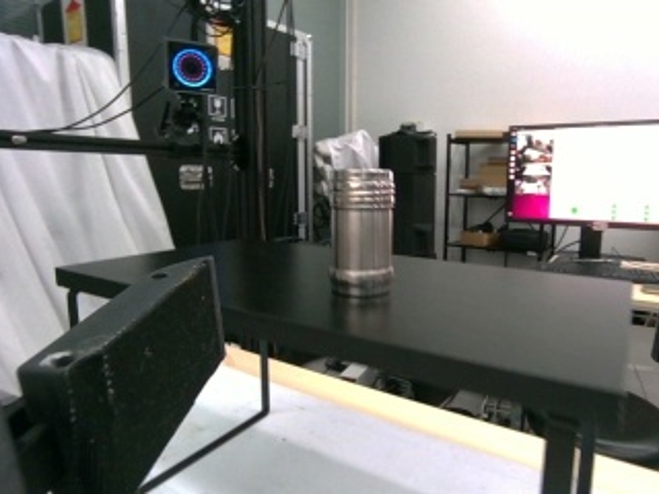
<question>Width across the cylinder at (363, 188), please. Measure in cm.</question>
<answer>3.6 cm.</answer>
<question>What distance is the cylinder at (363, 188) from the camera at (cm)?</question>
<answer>27.2 cm.</answer>
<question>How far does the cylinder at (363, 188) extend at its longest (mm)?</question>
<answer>78 mm.</answer>
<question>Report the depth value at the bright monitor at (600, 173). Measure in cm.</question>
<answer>153.9 cm.</answer>
